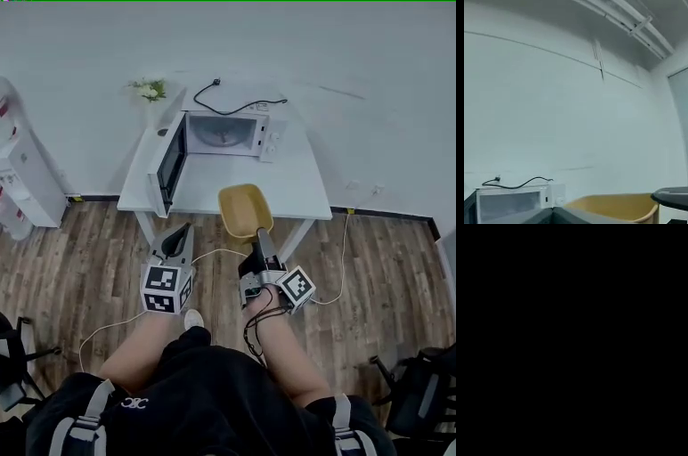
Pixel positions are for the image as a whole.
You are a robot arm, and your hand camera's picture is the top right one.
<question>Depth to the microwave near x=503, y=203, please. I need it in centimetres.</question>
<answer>56.9 centimetres</answer>
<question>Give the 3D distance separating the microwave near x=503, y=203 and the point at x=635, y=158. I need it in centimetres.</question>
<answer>156.3 centimetres</answer>
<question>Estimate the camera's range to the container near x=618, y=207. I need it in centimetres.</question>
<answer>22.8 centimetres</answer>
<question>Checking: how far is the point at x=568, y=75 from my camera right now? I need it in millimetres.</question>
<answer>1519 millimetres</answer>
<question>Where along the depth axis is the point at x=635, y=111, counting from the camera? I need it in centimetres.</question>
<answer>203.0 centimetres</answer>
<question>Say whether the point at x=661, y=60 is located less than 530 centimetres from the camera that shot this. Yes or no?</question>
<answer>Yes</answer>
